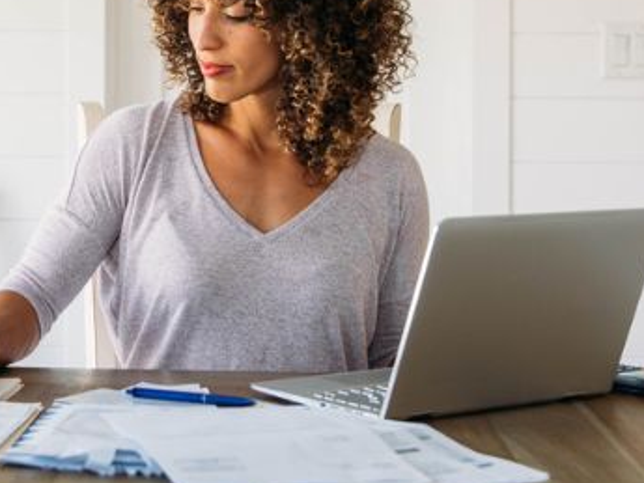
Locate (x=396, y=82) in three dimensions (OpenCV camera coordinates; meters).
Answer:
(0.11, -0.23, 2.34)

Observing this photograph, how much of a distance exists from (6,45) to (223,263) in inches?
57.5

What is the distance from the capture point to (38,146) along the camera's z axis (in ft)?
10.7

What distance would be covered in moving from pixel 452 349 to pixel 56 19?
6.55ft

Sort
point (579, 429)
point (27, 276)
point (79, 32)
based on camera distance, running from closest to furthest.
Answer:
point (579, 429), point (27, 276), point (79, 32)

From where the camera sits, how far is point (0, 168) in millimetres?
3260

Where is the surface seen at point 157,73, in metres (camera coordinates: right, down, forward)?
(-0.35, -0.36, 3.42)

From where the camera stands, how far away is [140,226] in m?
2.01

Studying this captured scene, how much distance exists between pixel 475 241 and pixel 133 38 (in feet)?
6.92

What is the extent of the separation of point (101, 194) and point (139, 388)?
0.52 meters

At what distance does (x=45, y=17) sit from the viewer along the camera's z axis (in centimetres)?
325

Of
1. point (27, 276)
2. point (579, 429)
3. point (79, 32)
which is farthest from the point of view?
point (79, 32)

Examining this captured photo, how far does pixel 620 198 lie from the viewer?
3314 millimetres

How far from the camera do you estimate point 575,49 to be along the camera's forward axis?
329cm

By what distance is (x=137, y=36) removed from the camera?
3.39 m

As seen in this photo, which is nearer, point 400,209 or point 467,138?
point 400,209

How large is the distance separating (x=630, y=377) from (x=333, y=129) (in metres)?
0.54

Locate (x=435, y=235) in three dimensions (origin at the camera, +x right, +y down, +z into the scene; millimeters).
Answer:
(93, -5, 1350)

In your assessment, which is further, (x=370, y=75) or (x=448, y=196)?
(x=448, y=196)

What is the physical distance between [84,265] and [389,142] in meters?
0.44

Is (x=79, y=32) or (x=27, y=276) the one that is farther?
(x=79, y=32)

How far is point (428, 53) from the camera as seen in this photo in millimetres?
3404

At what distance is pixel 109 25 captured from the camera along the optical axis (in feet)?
10.8
